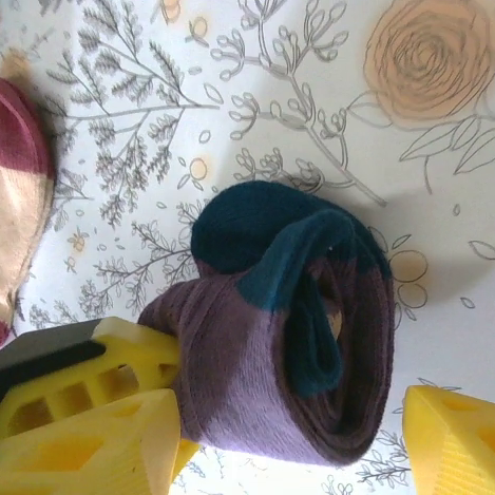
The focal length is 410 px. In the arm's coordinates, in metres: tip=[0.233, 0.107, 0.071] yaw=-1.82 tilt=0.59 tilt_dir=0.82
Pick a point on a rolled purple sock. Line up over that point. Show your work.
Rolled purple sock: pixel (283, 357)
Going straight down, the gripper lands at: (320, 379)
Gap right in the picture ≈ -0.009 m
Gap up in the picture ≈ 0.006 m
Picture right, in the arm's axes = (cos(yaw), sin(yaw)) = (cos(-1.82), sin(-1.82)) = (-0.247, -0.969)
Picture up, in the arm's axes = (-sin(yaw), cos(yaw)) = (0.969, -0.247)
Move = gap right × picture right + gap up × picture up = -0.009 × (-0.247, -0.969) + 0.006 × (0.969, -0.247) = (0.008, 0.007) m
Target = tip + move = (0.233, 0.107) + (0.008, 0.007) = (0.241, 0.114) m
Distance to move = √(0.008² + 0.007²) = 0.011 m
Lined up before moving (within 0.02 m)? 0.011 < 0.02, so yes
